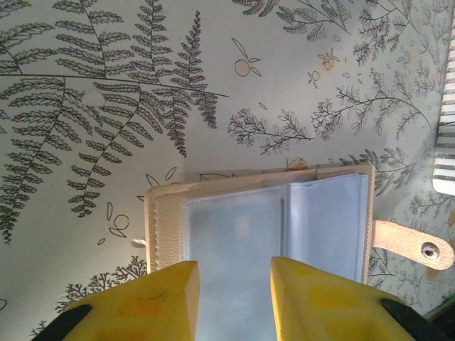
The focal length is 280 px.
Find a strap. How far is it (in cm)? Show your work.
Location: (409, 243)
Edge pixels: (408, 258), (417, 230)
Span in pixels = √((417 − 408)² + (258 − 230)²) = 29 px
Actual span ≈ 2.1 cm
Distance = focal length × actual span ÷ span in pixels = 280 × 2.1 ÷ 29 = 20.3 cm
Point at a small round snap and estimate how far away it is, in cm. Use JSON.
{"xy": [428, 249], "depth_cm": 18.2}
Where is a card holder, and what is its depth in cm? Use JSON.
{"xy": [269, 228], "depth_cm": 13.9}
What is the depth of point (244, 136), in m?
0.136
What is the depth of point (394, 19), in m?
0.199
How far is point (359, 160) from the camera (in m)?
0.192
